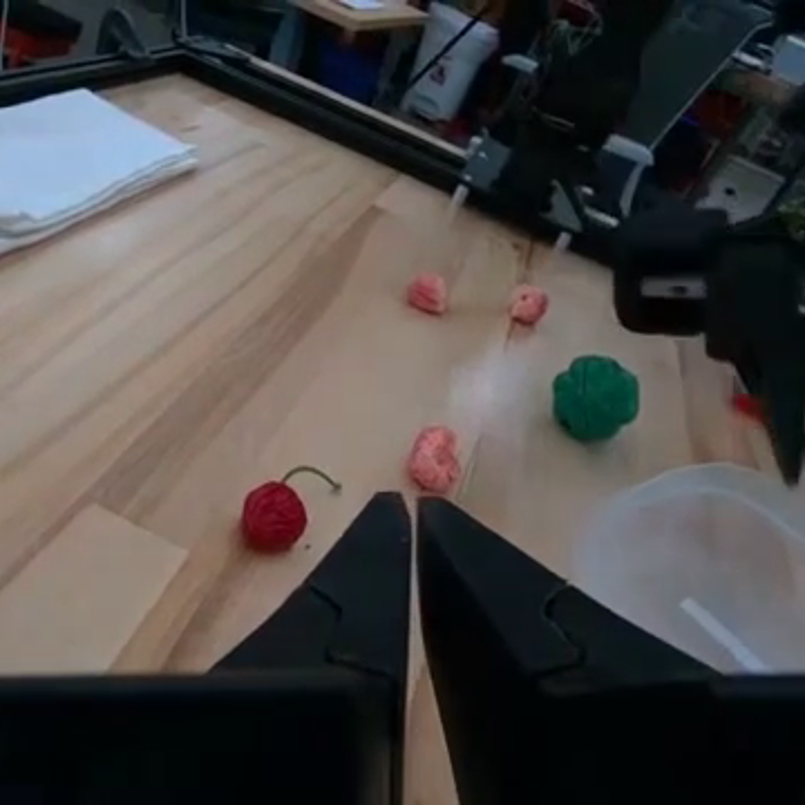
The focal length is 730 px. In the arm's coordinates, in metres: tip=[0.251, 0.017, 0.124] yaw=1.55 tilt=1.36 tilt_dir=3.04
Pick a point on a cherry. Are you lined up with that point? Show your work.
Cherry: at (271, 515)
Going straight down, the gripper lands: below the picture
Error right in the picture ~ 0.002 m
Error up in the picture ~ 0.131 m
Picture right, in the arm's axes = (cos(yaw), sin(yaw)) = (cos(1.55), sin(1.55)) = (0.021, 1.000)
Picture up, in the arm's axes = (-sin(yaw), cos(yaw)) = (-1.000, 0.021)
Move = error right * picture right + error up * picture up = 0.002 * (0.021, 1.000) + 0.131 * (-1.000, 0.021) = (-0.131, 0.005) m
Goal = tip + move = (0.251, 0.017) + (-0.131, 0.005) = (0.120, 0.022) m
Length of the move = sqrt((-0.131)**2 + 0.005**2) = 0.131 m
Lined up (within 0.02 m)? 0.131 >= 0.02, so no
